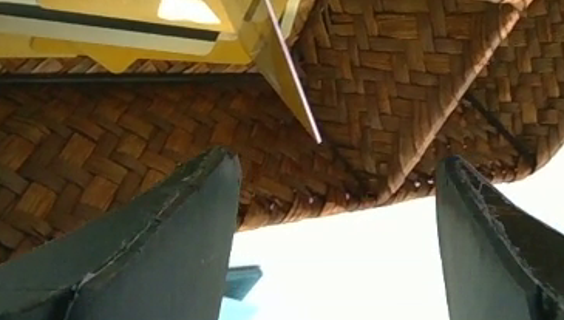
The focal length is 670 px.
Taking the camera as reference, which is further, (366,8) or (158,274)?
(366,8)

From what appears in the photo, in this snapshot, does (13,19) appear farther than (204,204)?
Yes

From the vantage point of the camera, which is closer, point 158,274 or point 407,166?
point 158,274

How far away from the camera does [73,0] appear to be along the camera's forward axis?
198 mm

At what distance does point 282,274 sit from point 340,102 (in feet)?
0.700

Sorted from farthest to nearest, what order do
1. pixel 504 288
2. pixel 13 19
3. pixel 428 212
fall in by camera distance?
pixel 428 212 > pixel 13 19 > pixel 504 288

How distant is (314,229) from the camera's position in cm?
42.4

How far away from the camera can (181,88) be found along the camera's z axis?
0.253 m

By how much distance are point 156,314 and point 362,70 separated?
168 millimetres

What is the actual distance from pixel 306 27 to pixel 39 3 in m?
0.111

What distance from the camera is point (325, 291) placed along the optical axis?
507 mm

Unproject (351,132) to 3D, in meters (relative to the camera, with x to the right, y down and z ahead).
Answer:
(0.027, -0.011, 0.256)

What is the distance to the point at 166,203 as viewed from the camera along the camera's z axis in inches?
4.42

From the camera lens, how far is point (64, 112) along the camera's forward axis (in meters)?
0.219

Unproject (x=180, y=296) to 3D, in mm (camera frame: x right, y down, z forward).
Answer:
(-16, 21, 109)

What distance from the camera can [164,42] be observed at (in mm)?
230

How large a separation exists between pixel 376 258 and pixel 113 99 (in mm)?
324

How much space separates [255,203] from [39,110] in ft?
0.239

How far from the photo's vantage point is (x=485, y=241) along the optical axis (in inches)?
3.59

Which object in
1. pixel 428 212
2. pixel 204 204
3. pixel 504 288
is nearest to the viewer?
pixel 504 288

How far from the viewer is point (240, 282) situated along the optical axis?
41.9cm

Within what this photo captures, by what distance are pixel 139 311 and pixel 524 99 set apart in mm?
264

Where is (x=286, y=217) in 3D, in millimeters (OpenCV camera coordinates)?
(2, 18, 219)
